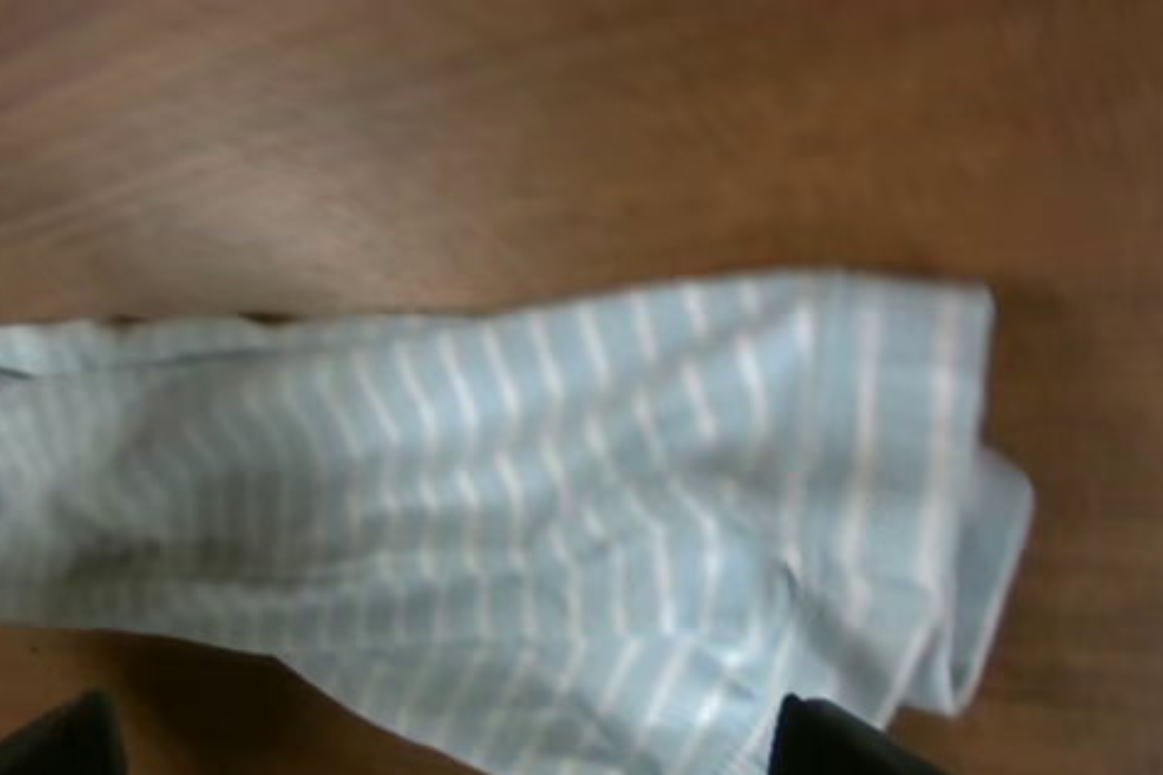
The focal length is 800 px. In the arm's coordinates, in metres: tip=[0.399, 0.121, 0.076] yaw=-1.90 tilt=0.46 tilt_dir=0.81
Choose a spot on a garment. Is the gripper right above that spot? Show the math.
Garment: at (580, 523)
Where the gripper would land: (614, 535)
Offset right in the image ≈ -0.007 m
Offset up in the image ≈ 0.002 m
Image right, in the arm's axes = (cos(yaw), sin(yaw)) = (cos(-1.90), sin(-1.90)) = (-0.323, -0.946)
Image up, in the arm's axes = (-sin(yaw), cos(yaw)) = (0.946, -0.323)
Move = offset right × image right + offset up × image up = -0.007 × (-0.323, -0.946) + 0.002 × (0.946, -0.323) = (0.004, 0.006) m
New position = tip + move = (0.399, 0.121) + (0.004, 0.006) = (0.403, 0.127) m
Length of the move = √(0.004² + 0.006²) = 0.007 m
Lined up (within 0.02 m)? 0.007 < 0.02, so yes
